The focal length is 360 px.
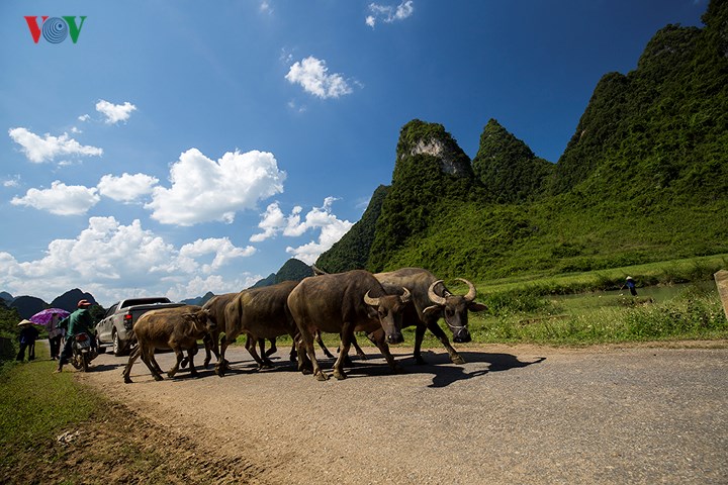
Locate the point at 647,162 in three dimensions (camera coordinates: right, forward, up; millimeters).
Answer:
(50146, 63219, 14212)

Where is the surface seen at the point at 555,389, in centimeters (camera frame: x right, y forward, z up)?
(253, 473, -194)

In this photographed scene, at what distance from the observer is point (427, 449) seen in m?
3.41

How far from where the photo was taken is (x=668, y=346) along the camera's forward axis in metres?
6.62

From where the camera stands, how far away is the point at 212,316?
9.61 meters

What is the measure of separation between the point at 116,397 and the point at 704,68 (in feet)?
325

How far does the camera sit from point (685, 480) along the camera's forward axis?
8.07 feet

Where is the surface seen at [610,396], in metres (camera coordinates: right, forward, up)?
(2.91, 4.23, -1.82)

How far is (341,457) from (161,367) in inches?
425

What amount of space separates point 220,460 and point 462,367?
4.65 m

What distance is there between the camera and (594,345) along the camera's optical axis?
7797mm

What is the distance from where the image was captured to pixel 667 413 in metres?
3.55

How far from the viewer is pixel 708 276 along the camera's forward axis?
2311cm

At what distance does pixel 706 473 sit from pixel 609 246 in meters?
55.4

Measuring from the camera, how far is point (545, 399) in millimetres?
4379

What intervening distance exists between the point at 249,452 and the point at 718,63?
96823mm

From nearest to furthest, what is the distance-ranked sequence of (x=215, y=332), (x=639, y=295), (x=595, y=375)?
(x=595, y=375), (x=215, y=332), (x=639, y=295)

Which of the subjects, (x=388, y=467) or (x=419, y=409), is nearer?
(x=388, y=467)

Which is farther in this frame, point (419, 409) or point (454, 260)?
point (454, 260)

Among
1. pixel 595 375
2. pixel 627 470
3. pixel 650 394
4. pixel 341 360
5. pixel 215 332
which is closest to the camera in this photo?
pixel 627 470

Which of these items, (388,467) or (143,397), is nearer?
(388,467)

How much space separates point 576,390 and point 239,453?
4.16m

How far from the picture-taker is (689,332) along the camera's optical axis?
25.1 ft
